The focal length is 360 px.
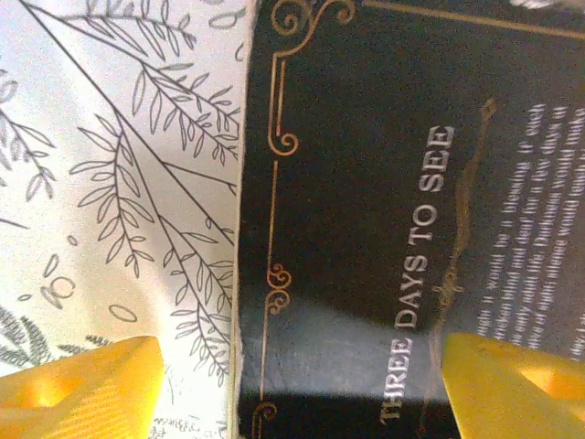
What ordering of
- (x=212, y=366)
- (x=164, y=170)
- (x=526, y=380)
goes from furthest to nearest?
(x=212, y=366), (x=164, y=170), (x=526, y=380)

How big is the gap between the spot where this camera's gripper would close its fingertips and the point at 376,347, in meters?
0.024

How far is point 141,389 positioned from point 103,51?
2.99 inches

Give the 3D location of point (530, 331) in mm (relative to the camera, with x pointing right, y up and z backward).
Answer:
(71, -34, -107)

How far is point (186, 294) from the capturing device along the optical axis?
0.099 m

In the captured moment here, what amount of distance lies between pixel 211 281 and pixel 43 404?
0.145ft

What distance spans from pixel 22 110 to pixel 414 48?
8.9 cm

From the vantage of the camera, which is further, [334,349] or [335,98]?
[334,349]

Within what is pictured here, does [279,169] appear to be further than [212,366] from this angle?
No

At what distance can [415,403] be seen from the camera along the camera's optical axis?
111 millimetres

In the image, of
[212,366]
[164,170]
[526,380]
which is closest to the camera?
[526,380]

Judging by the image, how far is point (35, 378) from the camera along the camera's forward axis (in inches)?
2.77

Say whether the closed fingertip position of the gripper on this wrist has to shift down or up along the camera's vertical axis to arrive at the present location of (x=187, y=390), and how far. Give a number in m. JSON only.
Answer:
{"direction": "down", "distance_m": 0.019}

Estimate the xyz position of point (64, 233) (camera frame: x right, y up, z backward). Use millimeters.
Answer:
(-58, -3, -88)

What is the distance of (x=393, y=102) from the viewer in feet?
0.276

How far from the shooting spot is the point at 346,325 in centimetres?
10.1

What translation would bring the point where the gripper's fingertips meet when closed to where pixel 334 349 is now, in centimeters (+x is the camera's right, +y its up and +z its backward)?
(0.9, -0.3, -1.0)

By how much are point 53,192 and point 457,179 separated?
10.0 cm

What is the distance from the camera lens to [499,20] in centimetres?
8.1

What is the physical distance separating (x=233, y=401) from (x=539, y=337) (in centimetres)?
9.8

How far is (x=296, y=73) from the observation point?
81 millimetres

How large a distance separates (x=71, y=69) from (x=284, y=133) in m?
0.049

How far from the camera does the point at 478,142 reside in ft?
0.292

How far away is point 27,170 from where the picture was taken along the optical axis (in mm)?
82

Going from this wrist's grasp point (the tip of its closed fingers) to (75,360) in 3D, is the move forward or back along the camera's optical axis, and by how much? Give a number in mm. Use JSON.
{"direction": "back", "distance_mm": 18}

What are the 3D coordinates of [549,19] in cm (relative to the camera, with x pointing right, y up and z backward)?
(6.0, 4.7, -8.3)
